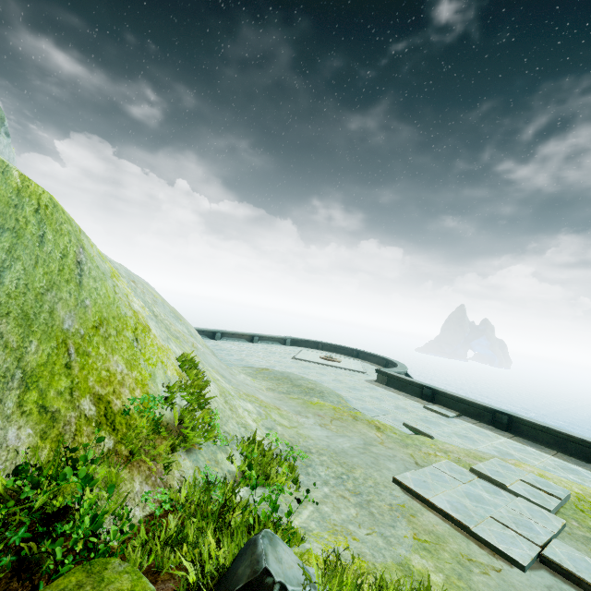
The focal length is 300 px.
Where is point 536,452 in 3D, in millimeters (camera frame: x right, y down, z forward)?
(9572, 6228, 11758)

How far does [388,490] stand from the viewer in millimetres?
6082

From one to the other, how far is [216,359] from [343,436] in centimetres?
554

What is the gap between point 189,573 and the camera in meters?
2.50

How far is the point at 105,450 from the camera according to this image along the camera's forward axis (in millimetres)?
3902

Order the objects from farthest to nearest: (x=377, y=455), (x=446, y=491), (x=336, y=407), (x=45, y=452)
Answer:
(x=336, y=407) > (x=377, y=455) > (x=446, y=491) > (x=45, y=452)

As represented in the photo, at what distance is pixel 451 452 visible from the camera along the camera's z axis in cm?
870

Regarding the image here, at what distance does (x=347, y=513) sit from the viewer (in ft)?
16.7

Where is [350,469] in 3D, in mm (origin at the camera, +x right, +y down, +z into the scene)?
(1232, 3903, 6625)

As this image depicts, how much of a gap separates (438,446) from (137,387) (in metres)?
8.68

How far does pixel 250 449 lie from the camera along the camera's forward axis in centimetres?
598

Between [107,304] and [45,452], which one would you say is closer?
[45,452]

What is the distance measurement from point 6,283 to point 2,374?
3.91 ft

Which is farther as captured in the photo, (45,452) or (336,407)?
(336,407)

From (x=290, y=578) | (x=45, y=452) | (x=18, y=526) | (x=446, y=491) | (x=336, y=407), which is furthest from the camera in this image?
(x=336, y=407)

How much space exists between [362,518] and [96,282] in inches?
238

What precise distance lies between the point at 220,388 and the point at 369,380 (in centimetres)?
1435

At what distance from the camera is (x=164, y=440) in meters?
4.61

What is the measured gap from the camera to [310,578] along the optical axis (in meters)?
2.31

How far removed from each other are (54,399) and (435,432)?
1268 cm

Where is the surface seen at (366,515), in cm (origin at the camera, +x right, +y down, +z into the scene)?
(123, 384, 515)

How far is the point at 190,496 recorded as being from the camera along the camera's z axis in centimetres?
414

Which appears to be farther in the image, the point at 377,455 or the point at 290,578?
the point at 377,455
